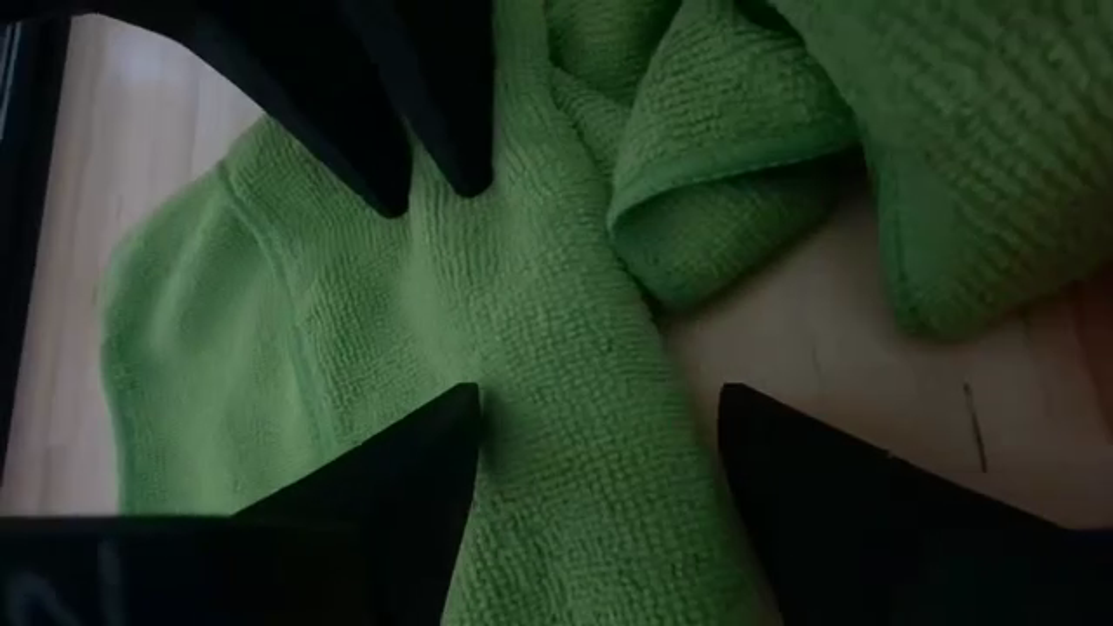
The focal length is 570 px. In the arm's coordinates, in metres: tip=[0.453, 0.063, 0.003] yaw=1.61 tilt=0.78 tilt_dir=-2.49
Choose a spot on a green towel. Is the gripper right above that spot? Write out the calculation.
Green towel: pixel (592, 418)
Where the gripper would land: (612, 416)
Error right in the picture ≈ 0.003 m
Error up in the picture ≈ -0.002 m
Picture right, in the arm's axes = (cos(yaw), sin(yaw)) = (cos(1.61), sin(1.61)) = (-0.039, 0.999)
Picture up, in the arm's axes = (-sin(yaw), cos(yaw)) = (-0.999, -0.039)
Move = error right × picture right + error up × picture up = 0.003 × (-0.039, 0.999) + (-0.002) × (-0.999, -0.039) = (0.002, 0.003) m
New position = tip + move = (0.453, 0.063) + (0.002, 0.003) = (0.455, 0.066) m
Distance to move = √(0.002² + 0.003²) = 0.004 m
Lined up (within 0.02 m)? 0.004 < 0.02, so yes
